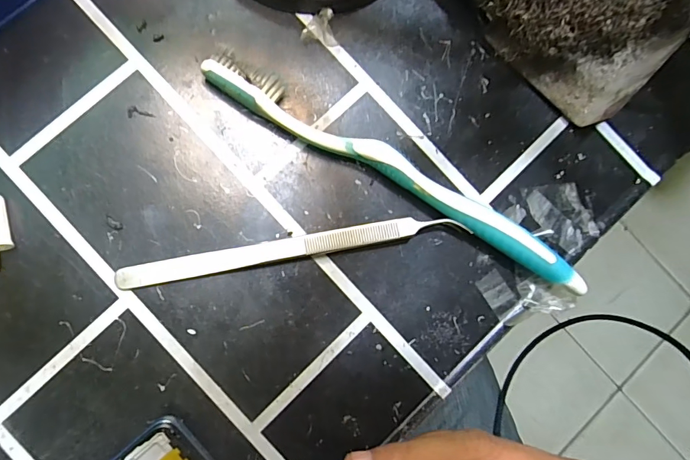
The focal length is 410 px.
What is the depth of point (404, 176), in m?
0.170
